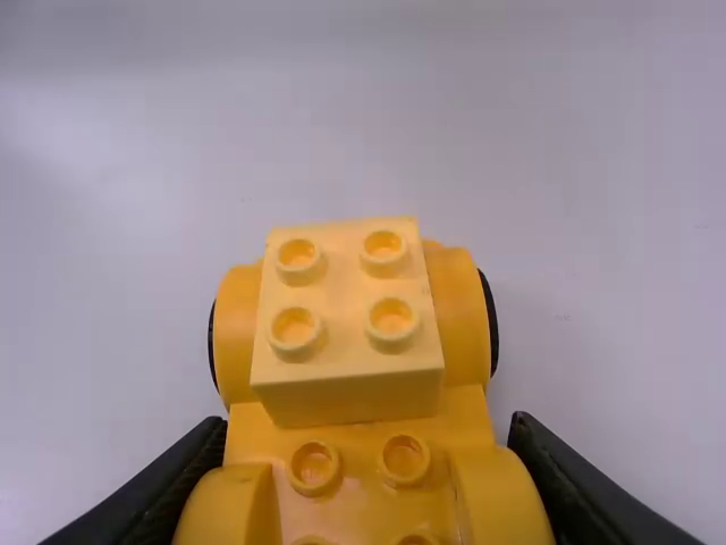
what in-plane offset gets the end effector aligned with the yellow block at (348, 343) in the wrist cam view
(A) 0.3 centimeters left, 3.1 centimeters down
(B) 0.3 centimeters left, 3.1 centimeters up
B
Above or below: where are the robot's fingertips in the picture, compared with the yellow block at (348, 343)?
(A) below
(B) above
A
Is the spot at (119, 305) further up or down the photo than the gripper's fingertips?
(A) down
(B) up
B
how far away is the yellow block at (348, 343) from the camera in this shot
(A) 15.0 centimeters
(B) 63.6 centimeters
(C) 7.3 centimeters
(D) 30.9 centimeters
C
